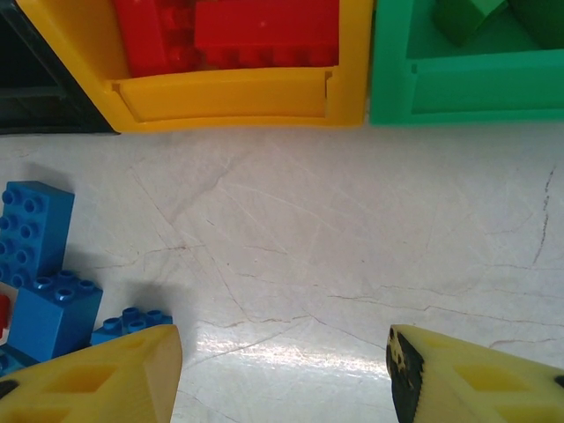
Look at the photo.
**Question:** Given 7 cm, is the orange bin at (x=239, y=98) nearer the camera than that?
**Answer:** Nope

**Question:** What's the straight distance from the green bin at (x=467, y=88) over to the orange bin at (x=239, y=98)? Use a full sentence.
**Answer:** A string stretched from the green bin at (x=467, y=88) to the orange bin at (x=239, y=98) would measure 8.7 cm.

**Question:** Which of these two is further from the camera: the green bin at (x=467, y=88), the point at (x=502, y=150)? Use a full sentence.
**Answer:** Between the green bin at (x=467, y=88) and the point at (x=502, y=150), the more distant from the lens is the point at (x=502, y=150).

**Question:** camera to the point at (x=218, y=235) distance pls
Use a full sentence.
**Answer:** The point at (x=218, y=235) lies at roughly 19.8 cm from the camera.

**Question:** Along the viewing direction, how far away is the point at (x=54, y=233)? Use a full sentence.
**Answer:** Measured from the camera, the point at (x=54, y=233) is 21.2 cm away.

**Question:** Which lies at the greater depth: the point at (x=530, y=311) or the point at (x=21, y=352)? Use a full sentence.
**Answer:** Seen from the camera, of the point at (x=530, y=311) and the point at (x=21, y=352) the further one is the point at (x=21, y=352).

